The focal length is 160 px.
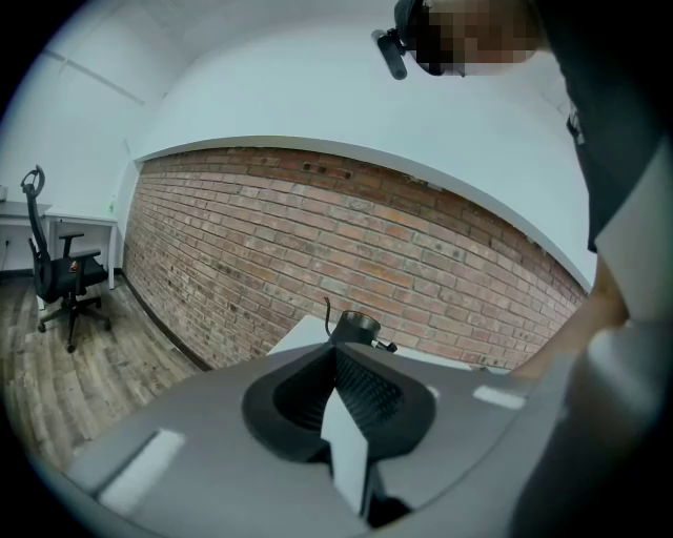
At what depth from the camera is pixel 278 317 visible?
68.6 centimetres

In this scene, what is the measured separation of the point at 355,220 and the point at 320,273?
26.1cm

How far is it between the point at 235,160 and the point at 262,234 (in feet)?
1.635

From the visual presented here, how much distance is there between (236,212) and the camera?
2.304 feet

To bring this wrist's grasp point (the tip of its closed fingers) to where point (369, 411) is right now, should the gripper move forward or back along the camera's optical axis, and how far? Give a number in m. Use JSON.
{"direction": "back", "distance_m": 0.041}

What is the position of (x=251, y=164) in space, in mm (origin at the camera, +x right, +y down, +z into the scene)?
(-425, -534, 680)

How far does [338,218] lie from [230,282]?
0.611 meters

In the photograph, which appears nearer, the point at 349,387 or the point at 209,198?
the point at 349,387

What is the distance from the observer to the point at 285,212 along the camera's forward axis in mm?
662

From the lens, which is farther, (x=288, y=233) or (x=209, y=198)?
(x=209, y=198)

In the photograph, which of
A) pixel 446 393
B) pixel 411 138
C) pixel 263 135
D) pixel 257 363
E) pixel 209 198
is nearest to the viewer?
pixel 446 393

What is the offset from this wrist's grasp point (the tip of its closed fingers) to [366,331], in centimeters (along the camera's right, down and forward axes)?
(6.3, 9.0, 22.8)

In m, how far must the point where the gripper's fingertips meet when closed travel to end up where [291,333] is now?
0.428

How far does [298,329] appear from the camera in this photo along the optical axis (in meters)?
0.520

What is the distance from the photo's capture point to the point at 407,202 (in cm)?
58.2

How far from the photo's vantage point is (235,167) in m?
0.697

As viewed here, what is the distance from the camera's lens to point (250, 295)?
0.703 m

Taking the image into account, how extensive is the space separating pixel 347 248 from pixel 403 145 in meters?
0.432

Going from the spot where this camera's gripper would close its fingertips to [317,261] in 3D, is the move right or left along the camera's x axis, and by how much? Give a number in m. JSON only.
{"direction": "left", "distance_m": 0.080}

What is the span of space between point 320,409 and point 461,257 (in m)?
0.724

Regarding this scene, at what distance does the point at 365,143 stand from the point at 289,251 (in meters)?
0.510

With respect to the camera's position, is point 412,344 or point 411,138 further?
point 412,344

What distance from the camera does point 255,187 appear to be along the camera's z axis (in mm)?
681

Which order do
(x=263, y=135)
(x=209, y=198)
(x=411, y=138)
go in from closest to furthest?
(x=411, y=138) < (x=263, y=135) < (x=209, y=198)

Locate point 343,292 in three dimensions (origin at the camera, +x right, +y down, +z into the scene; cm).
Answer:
(3.5, 10.0, 63.6)

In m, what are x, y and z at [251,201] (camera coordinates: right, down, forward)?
(-0.399, -0.323, 0.686)

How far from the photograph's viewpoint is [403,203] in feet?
1.920
